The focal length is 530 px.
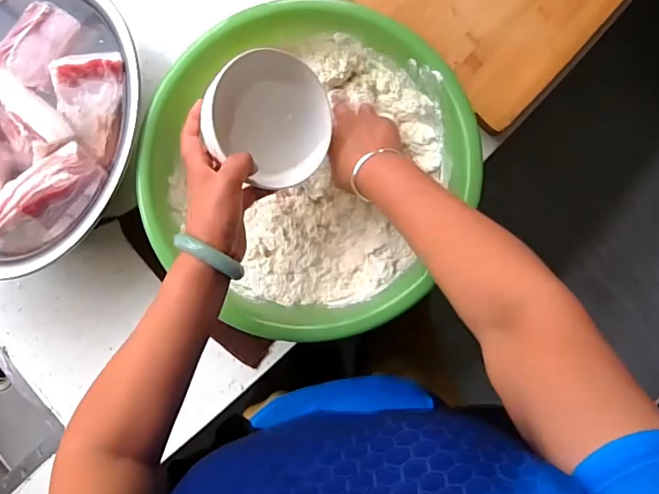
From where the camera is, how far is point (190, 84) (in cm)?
48.8

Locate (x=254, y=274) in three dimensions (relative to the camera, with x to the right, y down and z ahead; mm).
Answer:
(-79, 30, 556)

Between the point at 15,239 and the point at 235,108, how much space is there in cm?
28.1

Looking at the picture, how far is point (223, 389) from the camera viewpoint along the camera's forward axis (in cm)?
60.2

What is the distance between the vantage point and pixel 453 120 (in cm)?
50.2

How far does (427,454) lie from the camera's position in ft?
0.788

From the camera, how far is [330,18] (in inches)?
19.16

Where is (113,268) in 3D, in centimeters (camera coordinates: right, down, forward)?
(-26.5, 2.8, 60.8)

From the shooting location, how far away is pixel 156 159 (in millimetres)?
500

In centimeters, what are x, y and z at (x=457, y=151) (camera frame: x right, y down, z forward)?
(12.9, -9.4, 50.8)

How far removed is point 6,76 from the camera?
1.656 feet

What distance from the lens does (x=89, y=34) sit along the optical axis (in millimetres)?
505

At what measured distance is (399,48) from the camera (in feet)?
1.658
